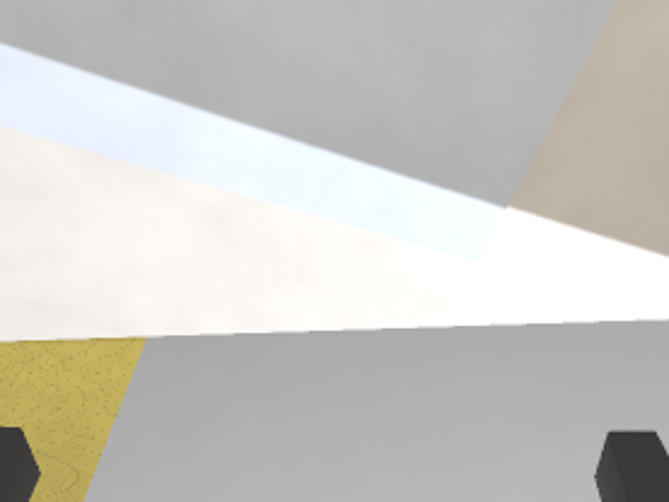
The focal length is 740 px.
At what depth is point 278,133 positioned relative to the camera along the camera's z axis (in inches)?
10.97

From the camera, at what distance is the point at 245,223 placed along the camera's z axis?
1.008 ft

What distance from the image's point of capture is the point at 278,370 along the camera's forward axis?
0.71 m

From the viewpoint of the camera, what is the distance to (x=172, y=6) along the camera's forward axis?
0.833 ft

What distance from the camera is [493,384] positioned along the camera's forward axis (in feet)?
2.18

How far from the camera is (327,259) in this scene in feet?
1.03
